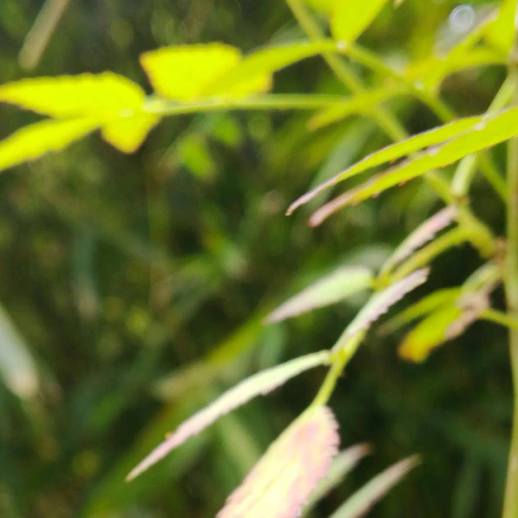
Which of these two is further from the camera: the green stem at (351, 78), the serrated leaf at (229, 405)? Comparing the serrated leaf at (229, 405) and the green stem at (351, 78), the more distant object is the green stem.
